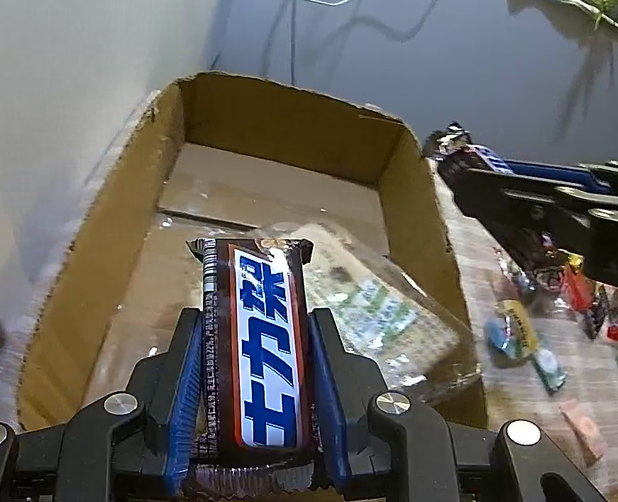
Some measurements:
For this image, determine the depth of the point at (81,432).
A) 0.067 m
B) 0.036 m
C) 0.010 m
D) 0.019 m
A

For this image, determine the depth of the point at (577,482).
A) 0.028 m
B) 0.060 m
B

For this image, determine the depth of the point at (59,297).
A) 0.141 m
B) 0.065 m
A

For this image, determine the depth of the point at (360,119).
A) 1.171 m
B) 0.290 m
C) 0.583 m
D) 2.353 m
B

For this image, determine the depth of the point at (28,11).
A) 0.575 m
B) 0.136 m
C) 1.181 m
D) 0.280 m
B

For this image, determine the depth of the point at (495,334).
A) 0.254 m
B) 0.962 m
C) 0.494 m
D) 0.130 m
A

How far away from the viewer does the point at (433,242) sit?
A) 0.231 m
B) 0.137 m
A

